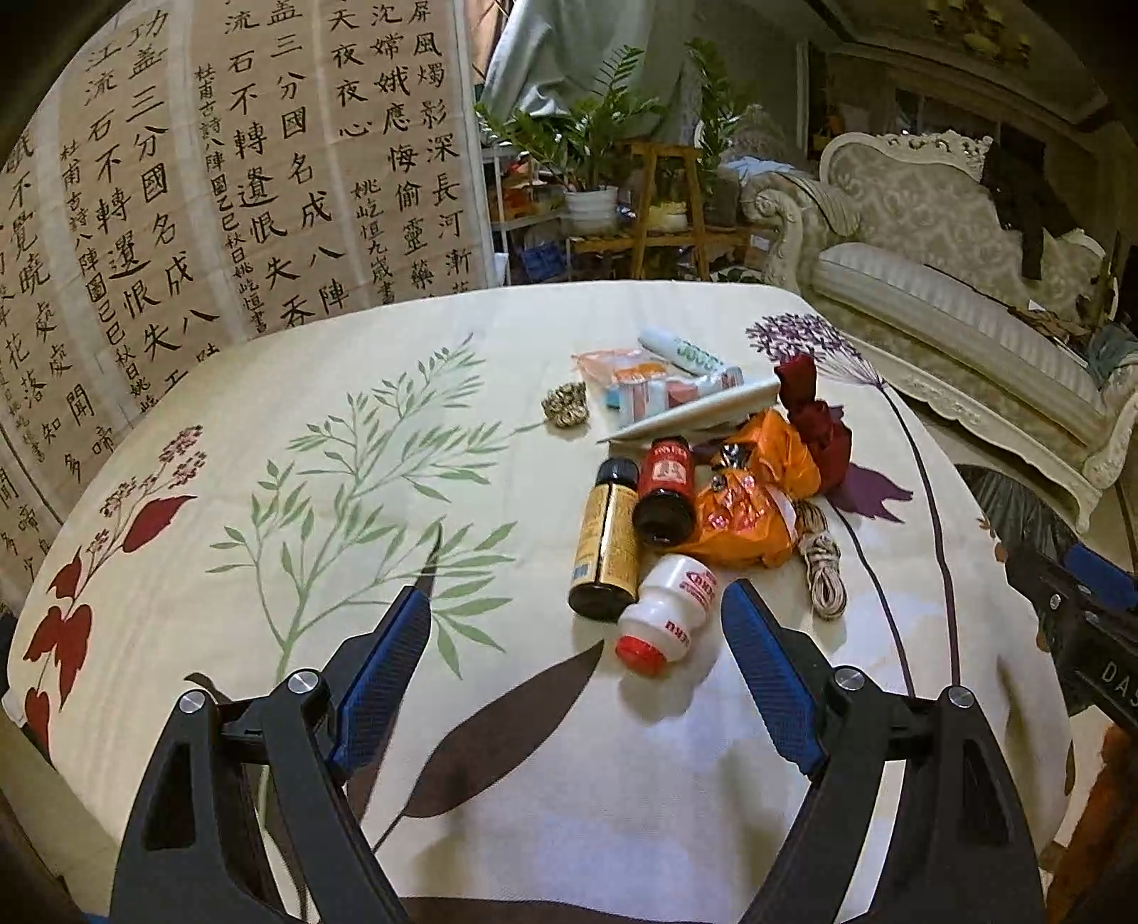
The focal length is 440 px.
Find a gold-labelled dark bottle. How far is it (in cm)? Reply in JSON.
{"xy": [606, 566], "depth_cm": 14.7}
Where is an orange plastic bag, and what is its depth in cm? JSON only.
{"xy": [764, 470], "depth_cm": 15.1}
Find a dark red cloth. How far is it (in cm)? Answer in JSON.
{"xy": [827, 438], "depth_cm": 18.2}
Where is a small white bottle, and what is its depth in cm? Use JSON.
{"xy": [658, 627], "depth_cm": 13.0}
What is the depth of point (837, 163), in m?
1.40
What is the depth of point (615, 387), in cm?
25.5
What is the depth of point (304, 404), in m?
0.29
